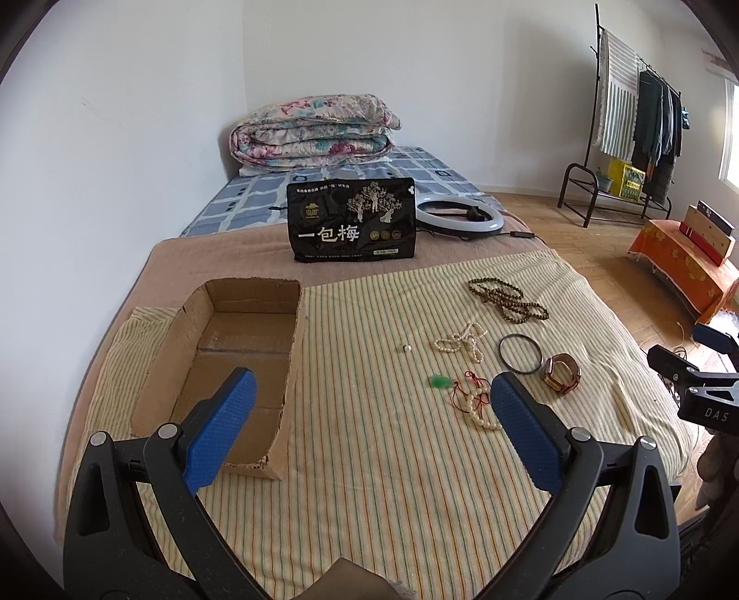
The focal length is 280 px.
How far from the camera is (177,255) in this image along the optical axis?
1.826 ft

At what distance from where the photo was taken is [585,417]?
261 mm

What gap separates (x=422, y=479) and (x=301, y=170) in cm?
118.4

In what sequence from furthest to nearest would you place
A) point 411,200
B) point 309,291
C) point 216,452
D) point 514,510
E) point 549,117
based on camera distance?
point 549,117 → point 411,200 → point 309,291 → point 514,510 → point 216,452

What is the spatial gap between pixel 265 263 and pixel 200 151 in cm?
66.6

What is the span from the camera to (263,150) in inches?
40.99

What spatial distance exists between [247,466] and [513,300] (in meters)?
0.437

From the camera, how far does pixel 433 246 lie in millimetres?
579

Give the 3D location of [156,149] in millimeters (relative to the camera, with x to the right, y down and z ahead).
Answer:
(-579, -383, 537)

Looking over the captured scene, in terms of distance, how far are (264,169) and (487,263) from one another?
39.89 inches

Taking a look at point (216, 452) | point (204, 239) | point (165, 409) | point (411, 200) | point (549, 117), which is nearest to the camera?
point (216, 452)

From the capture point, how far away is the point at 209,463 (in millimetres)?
66

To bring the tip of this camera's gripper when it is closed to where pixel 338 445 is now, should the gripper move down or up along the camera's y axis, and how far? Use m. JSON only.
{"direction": "down", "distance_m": 0.127}

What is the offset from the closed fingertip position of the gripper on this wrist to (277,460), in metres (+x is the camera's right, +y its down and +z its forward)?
(-0.084, 0.120, 0.086)

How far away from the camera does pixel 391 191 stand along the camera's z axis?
49.0cm

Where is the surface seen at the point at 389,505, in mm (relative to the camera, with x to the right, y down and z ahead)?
(18, 205, 215)

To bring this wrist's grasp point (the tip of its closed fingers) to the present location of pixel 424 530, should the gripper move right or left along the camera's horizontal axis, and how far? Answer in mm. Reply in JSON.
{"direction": "right", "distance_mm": 50}

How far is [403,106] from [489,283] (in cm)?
144.4

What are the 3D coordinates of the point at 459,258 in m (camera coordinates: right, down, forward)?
(0.177, -0.064, 0.544)

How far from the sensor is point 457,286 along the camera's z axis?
46.8 centimetres

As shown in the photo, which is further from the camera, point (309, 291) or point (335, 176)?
point (335, 176)

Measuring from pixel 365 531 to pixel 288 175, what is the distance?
3.834 feet

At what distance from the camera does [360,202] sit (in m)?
0.496

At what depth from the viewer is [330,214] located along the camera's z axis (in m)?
0.502

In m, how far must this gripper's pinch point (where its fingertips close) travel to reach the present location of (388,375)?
0.217

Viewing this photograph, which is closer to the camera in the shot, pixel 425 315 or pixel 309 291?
pixel 425 315

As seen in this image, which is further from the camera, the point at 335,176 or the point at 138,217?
the point at 335,176
